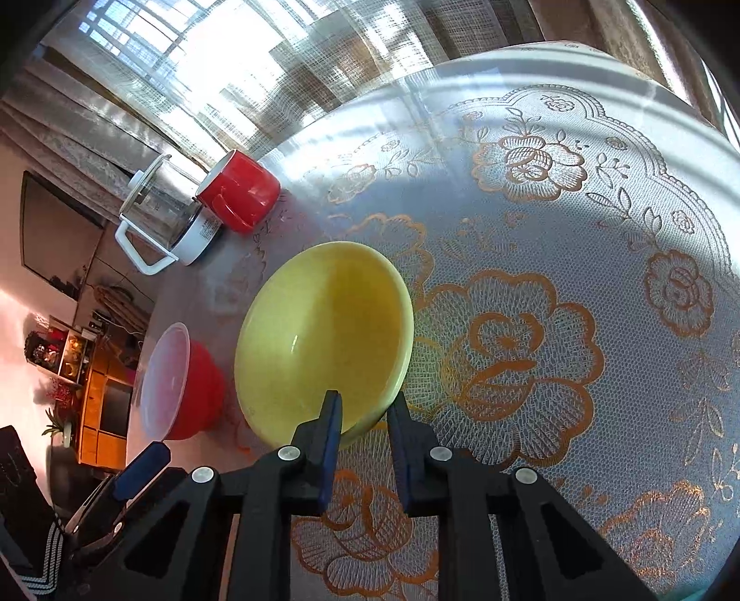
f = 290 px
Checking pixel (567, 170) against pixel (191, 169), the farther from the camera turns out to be pixel (191, 169).
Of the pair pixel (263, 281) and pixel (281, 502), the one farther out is pixel (263, 281).
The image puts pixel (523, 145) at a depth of 6.8 inches.
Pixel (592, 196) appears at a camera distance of 5.0 inches.
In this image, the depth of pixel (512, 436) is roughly 4.5 inches.
